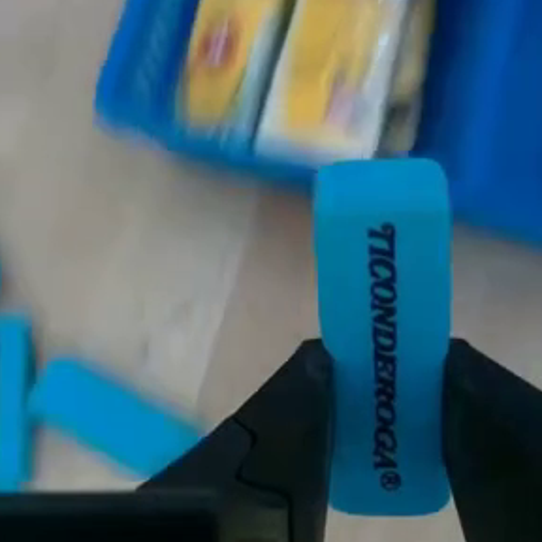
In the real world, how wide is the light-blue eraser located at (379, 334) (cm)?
1.9 centimeters wide.

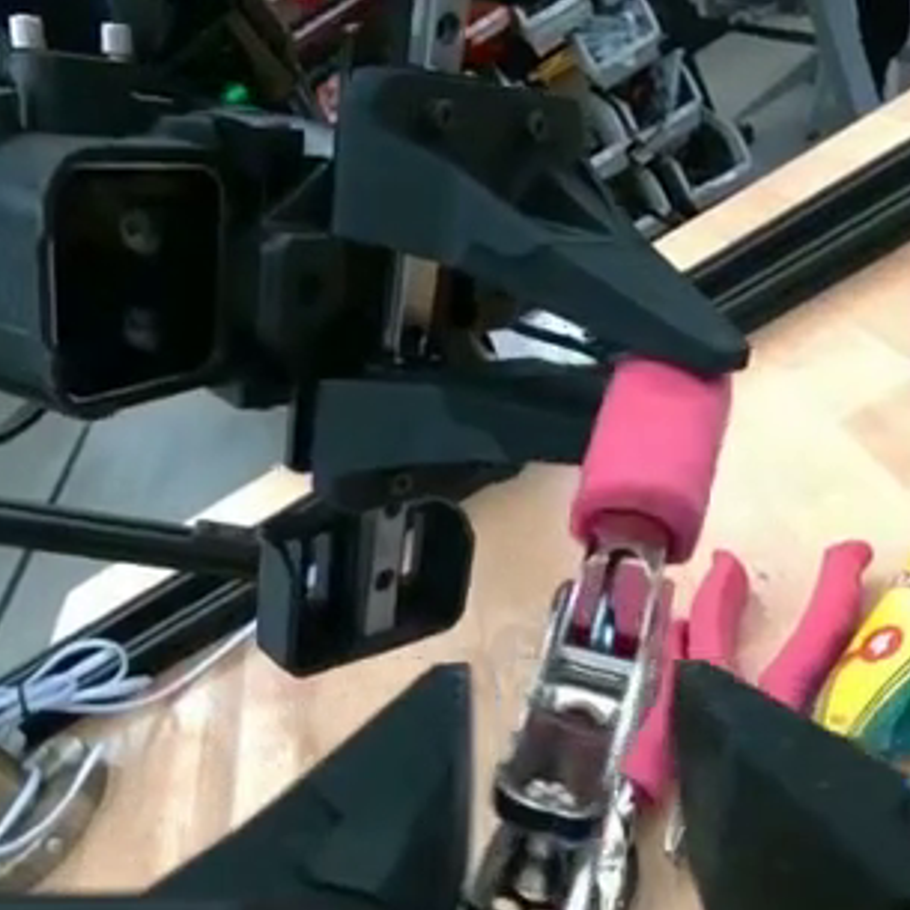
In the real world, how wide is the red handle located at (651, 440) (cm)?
1.9 centimeters wide.

